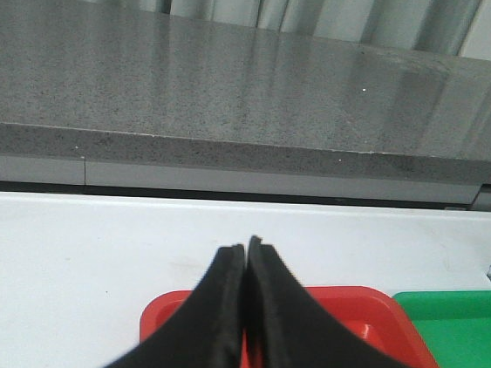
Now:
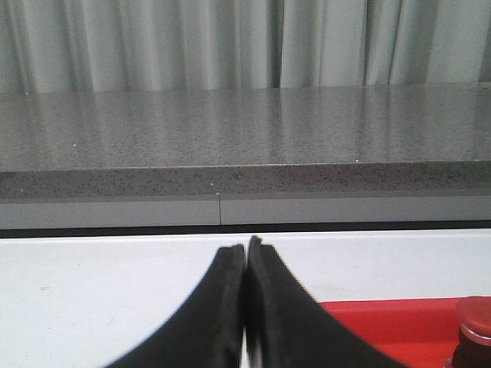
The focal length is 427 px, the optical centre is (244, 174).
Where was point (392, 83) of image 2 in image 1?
[283, 30]
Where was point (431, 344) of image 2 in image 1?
hidden
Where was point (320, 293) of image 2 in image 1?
[178, 272]
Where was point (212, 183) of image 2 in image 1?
[76, 146]
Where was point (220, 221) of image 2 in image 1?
[84, 182]
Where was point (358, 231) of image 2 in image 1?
[224, 200]
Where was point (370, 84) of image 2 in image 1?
[262, 27]
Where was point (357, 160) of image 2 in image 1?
[229, 138]
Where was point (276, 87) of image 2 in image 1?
[166, 13]
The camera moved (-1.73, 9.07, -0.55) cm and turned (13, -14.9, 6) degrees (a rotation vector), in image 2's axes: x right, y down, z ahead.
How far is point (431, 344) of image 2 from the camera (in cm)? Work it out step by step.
Same point in image 1: hidden, so can't triangulate
Estimated depth ≈ 37.2 cm
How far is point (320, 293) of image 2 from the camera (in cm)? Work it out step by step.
Same point in image 1: (178, 272)
Lens distortion: small
With the camera's turn undone = (178, 272) rotated by (-13, 14.9, -6) degrees = (306, 382)
Shift in y = 382 - 293 = 89 px
Pixels from centre = 382 - 174 = 208 px
Depth = (focal length · move down - pixels from centre · move ahead) / shift = (427 · 9.07 - 208 · (-0.55)) / 89 = (3872.89 - (-114.4)) / 89 = 3987.29 / 89 = 44.8 cm
